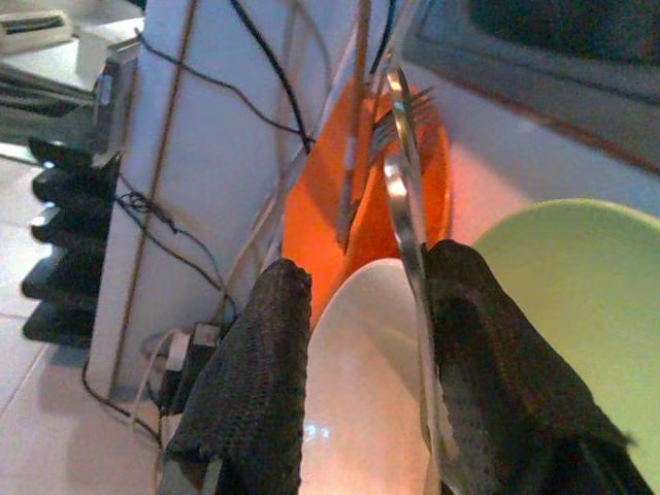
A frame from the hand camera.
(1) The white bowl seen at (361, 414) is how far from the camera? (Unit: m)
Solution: About 0.211 m.
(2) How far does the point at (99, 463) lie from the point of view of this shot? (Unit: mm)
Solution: About 601 mm.
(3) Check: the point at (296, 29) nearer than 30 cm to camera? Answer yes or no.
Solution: No.
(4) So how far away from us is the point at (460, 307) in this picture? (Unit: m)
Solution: About 0.074 m.
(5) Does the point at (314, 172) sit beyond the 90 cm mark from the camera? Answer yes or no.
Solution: No.
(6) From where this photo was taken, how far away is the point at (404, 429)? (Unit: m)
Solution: About 0.194 m.
